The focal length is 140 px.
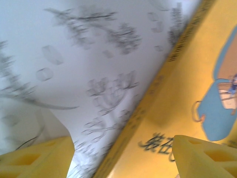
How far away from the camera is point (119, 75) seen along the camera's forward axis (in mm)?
96

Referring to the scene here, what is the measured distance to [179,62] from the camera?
97 millimetres

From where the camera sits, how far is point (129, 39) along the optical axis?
0.306 feet

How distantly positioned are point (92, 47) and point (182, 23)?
0.071m

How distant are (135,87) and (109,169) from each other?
59mm

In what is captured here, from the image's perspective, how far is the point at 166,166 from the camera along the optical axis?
0.115 meters

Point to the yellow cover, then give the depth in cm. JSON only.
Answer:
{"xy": [185, 92], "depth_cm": 10.4}

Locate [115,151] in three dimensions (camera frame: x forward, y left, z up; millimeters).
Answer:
(101, 3, -43)

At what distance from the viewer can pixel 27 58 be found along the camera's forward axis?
73mm

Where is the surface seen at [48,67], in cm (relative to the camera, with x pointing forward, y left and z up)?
(7.8, 3.9, 1.2)

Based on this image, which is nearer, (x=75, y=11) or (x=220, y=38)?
(x=75, y=11)

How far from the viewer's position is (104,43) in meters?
0.087

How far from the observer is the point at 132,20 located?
91 mm

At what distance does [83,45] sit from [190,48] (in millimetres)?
70

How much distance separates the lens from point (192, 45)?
98 mm

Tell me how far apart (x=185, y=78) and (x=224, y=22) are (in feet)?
0.166

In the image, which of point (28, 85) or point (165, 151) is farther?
point (165, 151)

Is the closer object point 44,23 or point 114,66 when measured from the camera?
point 44,23
